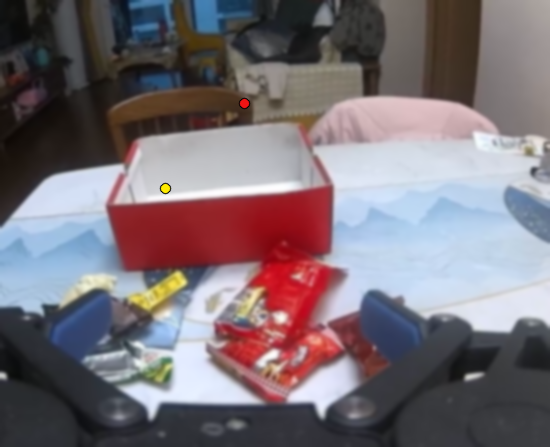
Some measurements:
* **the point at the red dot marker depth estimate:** 1.131m.
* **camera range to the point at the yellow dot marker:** 0.675m.
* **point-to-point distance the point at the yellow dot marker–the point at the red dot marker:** 0.550m.
